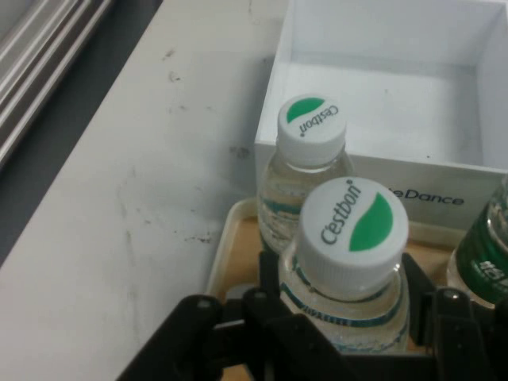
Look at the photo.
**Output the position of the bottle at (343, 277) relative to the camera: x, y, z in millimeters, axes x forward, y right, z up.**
(142, 26, -26)

